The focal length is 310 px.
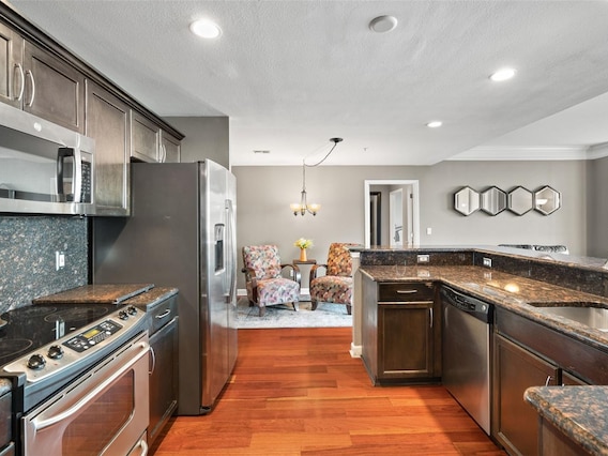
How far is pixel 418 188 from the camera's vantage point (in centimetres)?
578

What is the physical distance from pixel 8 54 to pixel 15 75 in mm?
81

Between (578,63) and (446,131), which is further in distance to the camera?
(446,131)

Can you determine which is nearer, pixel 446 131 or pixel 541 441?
pixel 541 441

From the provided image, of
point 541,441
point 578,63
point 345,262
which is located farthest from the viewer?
point 345,262

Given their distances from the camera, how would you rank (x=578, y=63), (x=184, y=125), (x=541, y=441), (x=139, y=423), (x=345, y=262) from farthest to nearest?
(x=345, y=262) > (x=184, y=125) > (x=578, y=63) > (x=139, y=423) > (x=541, y=441)

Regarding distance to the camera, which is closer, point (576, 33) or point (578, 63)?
point (576, 33)

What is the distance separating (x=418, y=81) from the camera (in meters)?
2.28

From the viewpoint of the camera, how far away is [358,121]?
10.6ft

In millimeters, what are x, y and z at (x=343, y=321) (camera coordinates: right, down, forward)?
(541, 1292, 4306)

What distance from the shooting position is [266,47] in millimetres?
1832

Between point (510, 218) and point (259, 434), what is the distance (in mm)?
5687

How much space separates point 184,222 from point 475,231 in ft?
17.5

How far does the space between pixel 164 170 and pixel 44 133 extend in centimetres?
87

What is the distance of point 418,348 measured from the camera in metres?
2.52

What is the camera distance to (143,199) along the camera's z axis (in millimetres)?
2210

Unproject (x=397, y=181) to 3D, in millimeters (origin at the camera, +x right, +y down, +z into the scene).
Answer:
(1746, -862, 5806)

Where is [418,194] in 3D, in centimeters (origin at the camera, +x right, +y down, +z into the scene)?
(211, -62, 577)

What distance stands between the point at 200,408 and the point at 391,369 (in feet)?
4.86

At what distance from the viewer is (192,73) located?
2171mm

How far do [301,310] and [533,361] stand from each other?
360 centimetres

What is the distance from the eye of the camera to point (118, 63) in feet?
6.85

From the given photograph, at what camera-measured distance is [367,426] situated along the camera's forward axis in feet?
6.86
